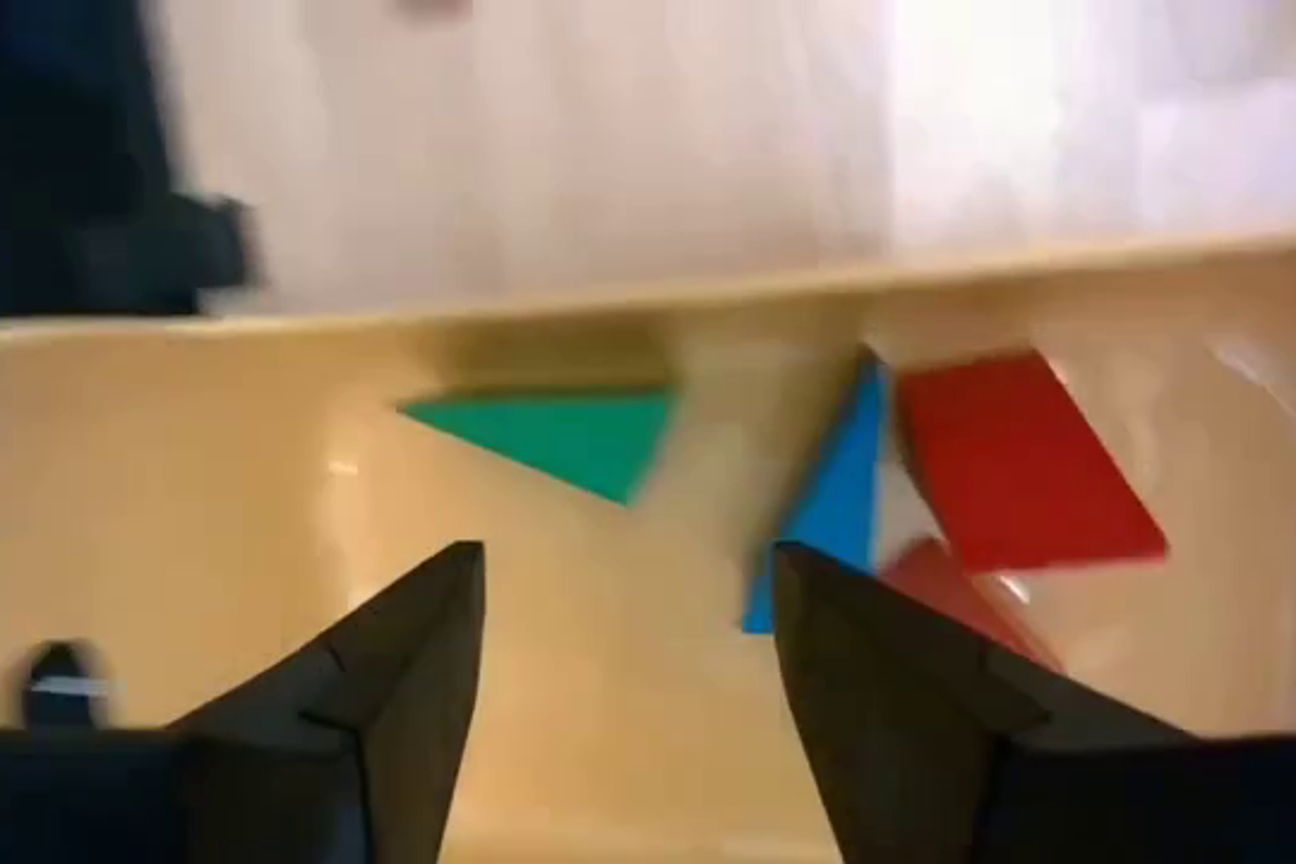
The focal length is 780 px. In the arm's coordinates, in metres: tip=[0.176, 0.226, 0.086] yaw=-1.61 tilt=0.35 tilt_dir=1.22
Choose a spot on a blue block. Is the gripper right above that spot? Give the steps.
Blue block: pixel (829, 524)
Spot straight below the gripper: (720, 426)
Gap right in the picture ~ 0.027 m
Gap up in the picture ~ -0.017 m
Picture right, in the arm's axes = (cos(yaw), sin(yaw)) = (cos(-1.61), sin(-1.61)) = (-0.039, -0.999)
Picture up, in the arm's axes = (-sin(yaw), cos(yaw)) = (0.999, -0.039)
Move = gap right * picture right + gap up * picture up = 0.027 * (-0.039, -0.999) + (-0.017) * (0.999, -0.039) = (-0.018, -0.026) m
Goal = tip + move = (0.176, 0.226) + (-0.018, -0.026) = (0.158, 0.200) m
Distance to move = sqrt((-0.018)**2 + (-0.026)**2) = 0.032 m
Lined up (within 0.02 m)? 0.032 >= 0.02, so no
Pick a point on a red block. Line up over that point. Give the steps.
Red block: pixel (1026, 490)
Spot straight below the gripper: (720, 426)
Gap right in the picture ~ 0.058 m
Gap up in the picture ~ 0.002 m
Picture right, in the arm's axes = (cos(yaw), sin(yaw)) = (cos(-1.61), sin(-1.61)) = (-0.039, -0.999)
Picture up, in the arm's axes = (-sin(yaw), cos(yaw)) = (0.999, -0.039)
Move = gap right * picture right + gap up * picture up = 0.058 * (-0.039, -0.999) + 0.002 * (0.999, -0.039) = (0.000, -0.058) m
Goal = tip + move = (0.176, 0.226) + (0.000, -0.058) = (0.176, 0.168) m
Distance to move = sqrt(0.000**2 + (-0.058)**2) = 0.058 m
Lined up before moving (within 0.02 m)? 0.058 >= 0.02, so no
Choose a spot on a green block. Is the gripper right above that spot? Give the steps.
Green block: pixel (584, 435)
Spot straight below the gripper: (720, 426)
Gap right in the picture ~ -0.026 m
Gap up in the picture ~ 0.001 m
Picture right, in the arm's axes = (cos(yaw), sin(yaw)) = (cos(-1.61), sin(-1.61)) = (-0.039, -0.999)
Picture up, in the arm's axes = (-sin(yaw), cos(yaw)) = (0.999, -0.039)
Move = gap right * picture right + gap up * picture up = -0.026 * (-0.039, -0.999) + 0.001 * (0.999, -0.039) = (0.002, 0.026) m
Goal = tip + move = (0.176, 0.226) + (0.002, 0.026) = (0.178, 0.252) m
Distance to move = sqrt(0.002**2 + 0.026**2) = 0.026 m
Lined up (within 0.02 m)? 0.026 >= 0.02, so no
